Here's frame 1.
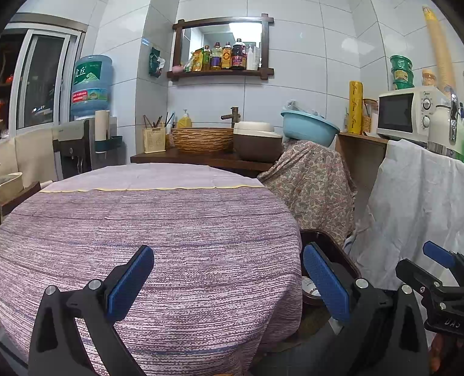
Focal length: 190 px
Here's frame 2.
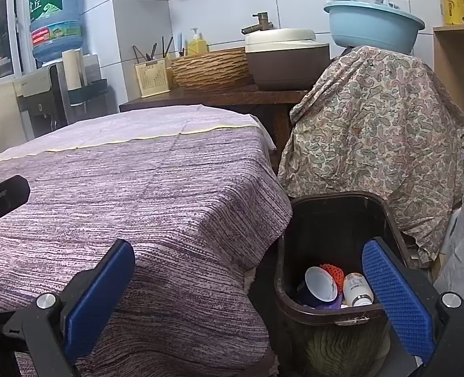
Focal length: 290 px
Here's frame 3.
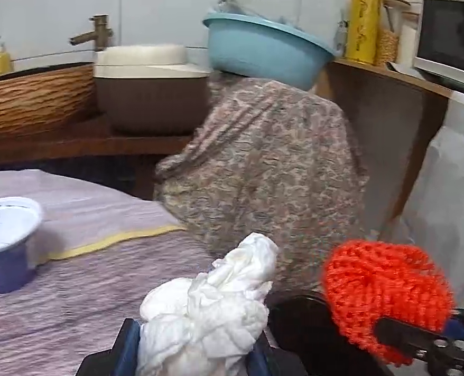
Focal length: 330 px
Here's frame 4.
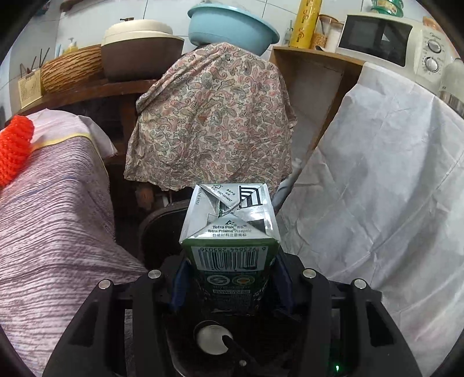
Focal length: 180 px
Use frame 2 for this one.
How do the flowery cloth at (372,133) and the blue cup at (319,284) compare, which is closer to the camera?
The blue cup.

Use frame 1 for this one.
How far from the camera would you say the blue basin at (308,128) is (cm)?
84.7 centimeters.

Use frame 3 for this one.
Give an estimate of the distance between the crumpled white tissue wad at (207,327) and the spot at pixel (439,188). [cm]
61.6 centimeters.

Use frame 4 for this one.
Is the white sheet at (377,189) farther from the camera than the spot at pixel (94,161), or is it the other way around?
The white sheet at (377,189).

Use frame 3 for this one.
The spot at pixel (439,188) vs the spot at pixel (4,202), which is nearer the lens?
The spot at pixel (4,202).

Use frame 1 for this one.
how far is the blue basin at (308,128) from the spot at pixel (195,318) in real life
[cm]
92.0 centimeters.

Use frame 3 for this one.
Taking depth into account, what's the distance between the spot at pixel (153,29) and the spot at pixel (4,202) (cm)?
87.0 centimeters.

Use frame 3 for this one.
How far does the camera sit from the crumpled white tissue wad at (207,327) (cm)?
9.2 centimeters.

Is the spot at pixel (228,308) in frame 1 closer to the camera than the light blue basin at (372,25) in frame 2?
Yes.

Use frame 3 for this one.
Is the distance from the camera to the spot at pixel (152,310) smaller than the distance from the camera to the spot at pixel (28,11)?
Yes.

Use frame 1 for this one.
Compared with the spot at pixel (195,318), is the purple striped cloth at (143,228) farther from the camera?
Yes.

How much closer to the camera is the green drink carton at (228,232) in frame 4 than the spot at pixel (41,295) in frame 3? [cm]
15.4 centimeters.

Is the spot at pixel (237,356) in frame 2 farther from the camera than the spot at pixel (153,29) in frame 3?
No.

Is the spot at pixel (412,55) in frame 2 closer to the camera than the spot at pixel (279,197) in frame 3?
No.

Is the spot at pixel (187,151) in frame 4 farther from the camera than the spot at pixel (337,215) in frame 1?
No.

